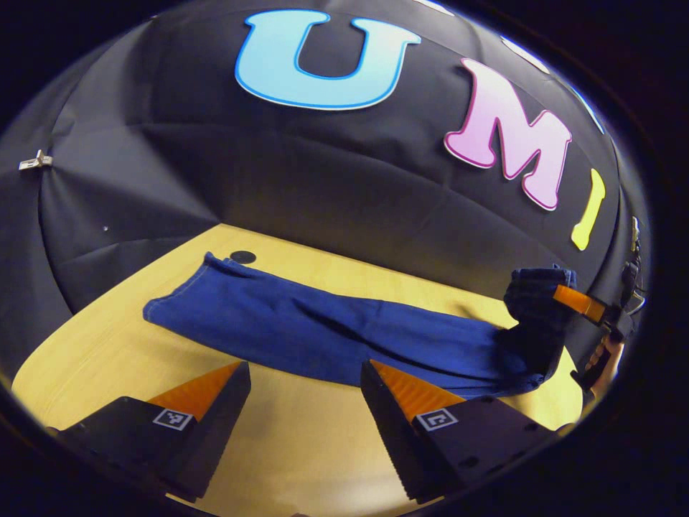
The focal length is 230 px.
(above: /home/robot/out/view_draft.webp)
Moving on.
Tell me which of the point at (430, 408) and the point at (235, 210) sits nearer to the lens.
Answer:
point at (430, 408)
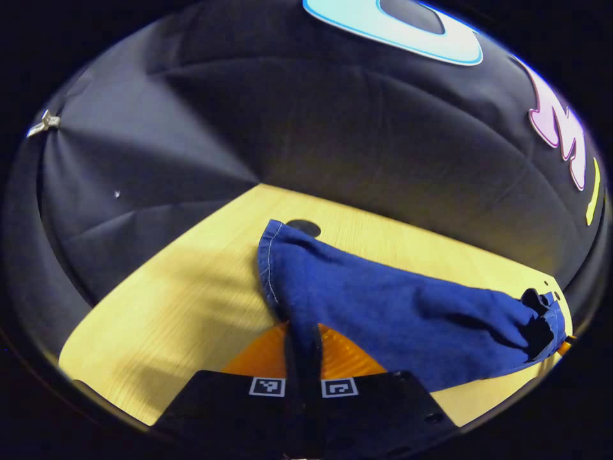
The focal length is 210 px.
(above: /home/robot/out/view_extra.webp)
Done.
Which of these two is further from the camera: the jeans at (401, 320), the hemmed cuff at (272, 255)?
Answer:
hemmed cuff
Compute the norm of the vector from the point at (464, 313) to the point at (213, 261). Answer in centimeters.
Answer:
30.4
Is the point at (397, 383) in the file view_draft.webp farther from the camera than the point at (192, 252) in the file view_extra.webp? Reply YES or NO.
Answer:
NO
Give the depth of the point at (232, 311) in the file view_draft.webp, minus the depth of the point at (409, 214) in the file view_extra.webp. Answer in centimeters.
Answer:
-8.8
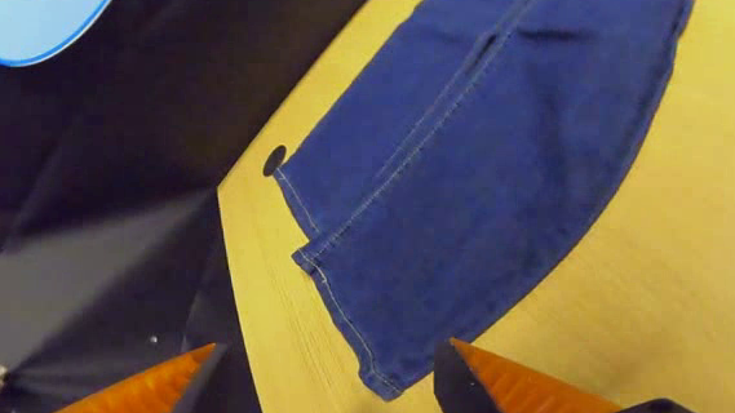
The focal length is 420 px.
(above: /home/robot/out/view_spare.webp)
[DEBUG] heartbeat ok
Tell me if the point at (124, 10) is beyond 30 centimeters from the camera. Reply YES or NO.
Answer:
YES
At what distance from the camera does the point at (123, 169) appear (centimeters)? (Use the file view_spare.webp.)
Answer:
59.5
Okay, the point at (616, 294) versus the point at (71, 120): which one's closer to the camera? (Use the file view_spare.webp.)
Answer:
point at (616, 294)
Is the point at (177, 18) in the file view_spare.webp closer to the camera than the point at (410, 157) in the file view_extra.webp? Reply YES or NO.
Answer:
NO
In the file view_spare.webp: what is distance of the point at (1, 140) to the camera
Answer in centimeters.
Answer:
42.0
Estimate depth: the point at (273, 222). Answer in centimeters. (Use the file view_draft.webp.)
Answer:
52.8
